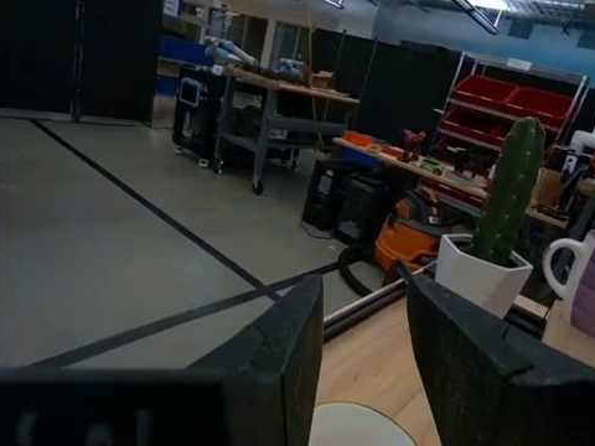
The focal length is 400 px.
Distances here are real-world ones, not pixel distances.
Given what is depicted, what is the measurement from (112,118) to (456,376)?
212.78 inches

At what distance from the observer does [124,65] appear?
185.17 inches

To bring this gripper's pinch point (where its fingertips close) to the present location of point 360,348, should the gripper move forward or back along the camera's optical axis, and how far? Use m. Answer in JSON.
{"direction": "forward", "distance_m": 0.438}

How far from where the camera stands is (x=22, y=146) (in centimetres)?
362.1

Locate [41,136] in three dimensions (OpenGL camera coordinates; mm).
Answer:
(-2397, 811, -3998)

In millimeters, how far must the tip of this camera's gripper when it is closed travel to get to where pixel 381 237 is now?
2783

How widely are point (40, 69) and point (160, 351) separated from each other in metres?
3.819

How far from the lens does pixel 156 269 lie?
7.503 ft

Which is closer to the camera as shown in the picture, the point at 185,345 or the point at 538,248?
the point at 185,345

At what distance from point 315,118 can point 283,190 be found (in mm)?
976

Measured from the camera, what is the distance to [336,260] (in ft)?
9.491

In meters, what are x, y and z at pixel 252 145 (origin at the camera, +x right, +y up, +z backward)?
(-0.420, 0.736, -3.881)

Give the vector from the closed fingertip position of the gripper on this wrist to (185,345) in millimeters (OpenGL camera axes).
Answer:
(-498, -506, -1661)

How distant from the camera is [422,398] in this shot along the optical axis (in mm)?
469

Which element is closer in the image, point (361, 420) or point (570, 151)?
point (361, 420)

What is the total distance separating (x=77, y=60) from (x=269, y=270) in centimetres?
345.3

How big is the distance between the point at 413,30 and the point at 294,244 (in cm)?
401.6

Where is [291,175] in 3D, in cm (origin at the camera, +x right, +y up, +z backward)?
(-5.5, 56.3, -479.0)

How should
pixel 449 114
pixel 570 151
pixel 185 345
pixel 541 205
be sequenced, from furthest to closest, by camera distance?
pixel 449 114 > pixel 541 205 > pixel 570 151 > pixel 185 345

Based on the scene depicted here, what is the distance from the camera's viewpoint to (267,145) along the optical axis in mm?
3861

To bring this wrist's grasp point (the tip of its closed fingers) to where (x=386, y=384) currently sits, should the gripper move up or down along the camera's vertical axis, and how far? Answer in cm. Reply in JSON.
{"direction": "down", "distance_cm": 18.1}

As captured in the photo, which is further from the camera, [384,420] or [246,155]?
[246,155]

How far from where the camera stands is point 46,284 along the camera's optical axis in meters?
1.954

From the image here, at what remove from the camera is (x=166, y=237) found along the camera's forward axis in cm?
266.3

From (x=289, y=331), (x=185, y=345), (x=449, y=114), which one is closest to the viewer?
(x=289, y=331)

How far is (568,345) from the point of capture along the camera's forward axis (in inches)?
14.90

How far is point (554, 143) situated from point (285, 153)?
2811 mm
